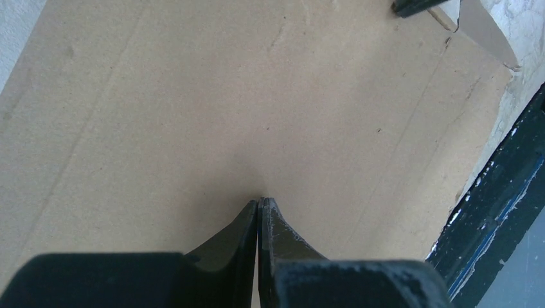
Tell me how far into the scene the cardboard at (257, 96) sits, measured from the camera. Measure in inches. roughly 5.4 inches
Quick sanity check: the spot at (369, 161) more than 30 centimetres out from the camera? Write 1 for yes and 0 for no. 0
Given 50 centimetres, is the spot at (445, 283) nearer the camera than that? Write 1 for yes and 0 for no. 1
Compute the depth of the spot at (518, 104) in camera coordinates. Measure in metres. roughly 0.298 metres
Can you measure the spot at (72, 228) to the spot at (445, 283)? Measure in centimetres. roughly 34.9 centimetres
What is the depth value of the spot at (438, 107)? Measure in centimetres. roughly 17.7 centimetres
